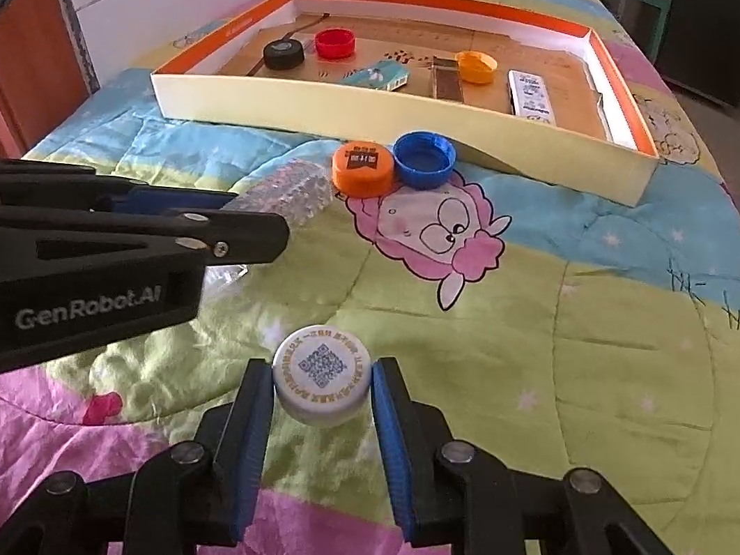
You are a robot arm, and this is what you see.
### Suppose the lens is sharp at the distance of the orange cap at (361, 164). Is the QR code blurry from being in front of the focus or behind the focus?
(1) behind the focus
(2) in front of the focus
(2)

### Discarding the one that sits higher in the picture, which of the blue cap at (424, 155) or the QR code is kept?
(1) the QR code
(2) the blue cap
(1)

